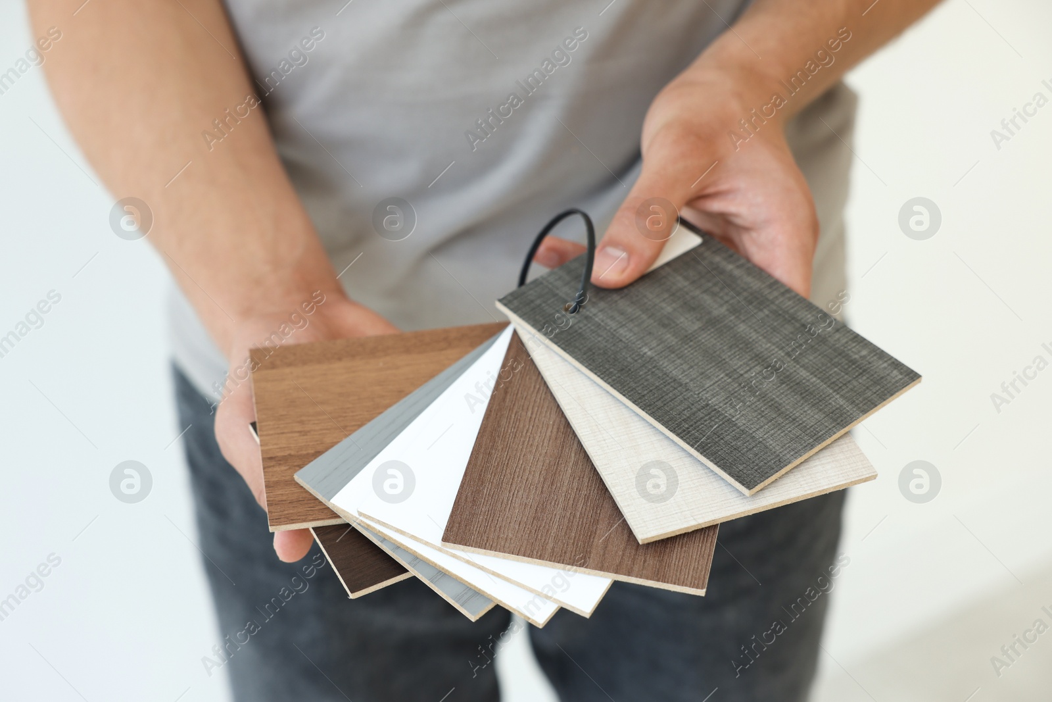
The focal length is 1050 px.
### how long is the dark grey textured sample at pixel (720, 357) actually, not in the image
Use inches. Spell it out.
Six inches

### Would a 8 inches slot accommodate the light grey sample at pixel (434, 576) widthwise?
Yes

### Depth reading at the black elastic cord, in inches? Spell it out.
Sixteen inches

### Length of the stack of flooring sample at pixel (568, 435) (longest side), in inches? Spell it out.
Ten inches

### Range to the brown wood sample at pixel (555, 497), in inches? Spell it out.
Fifteen inches

